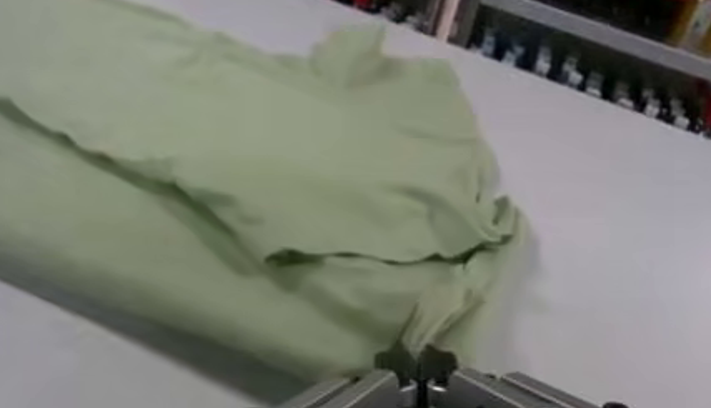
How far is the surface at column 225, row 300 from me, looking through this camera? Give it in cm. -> 27.9 centimetres from the camera.
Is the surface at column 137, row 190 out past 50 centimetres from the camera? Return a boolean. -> False
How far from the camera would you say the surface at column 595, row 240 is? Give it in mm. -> Its depth is about 397 millimetres.
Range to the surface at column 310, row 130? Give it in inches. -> About 16.6 inches.
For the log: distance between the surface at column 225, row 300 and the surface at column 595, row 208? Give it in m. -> About 0.303 metres.
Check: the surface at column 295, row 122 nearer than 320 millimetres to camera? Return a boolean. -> False
